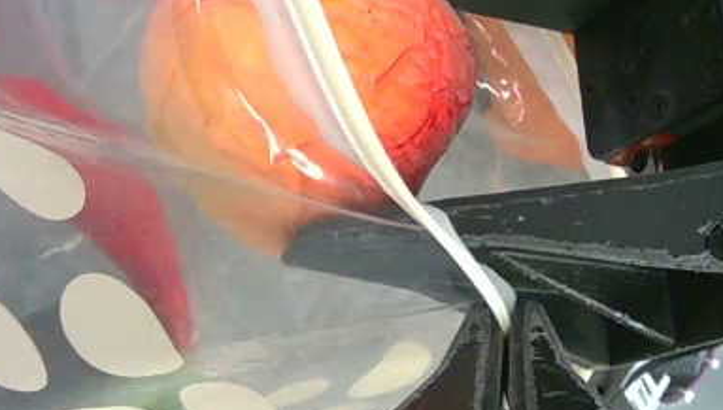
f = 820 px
point (493, 399) range from camera	9.7 cm
estimated 3D distance, point (637, 395) to point (493, 399)	52.9 cm
estimated depth of point (637, 395)	57.7 cm
farther from lens, point (276, 148) or point (42, 269)	Point (42, 269)
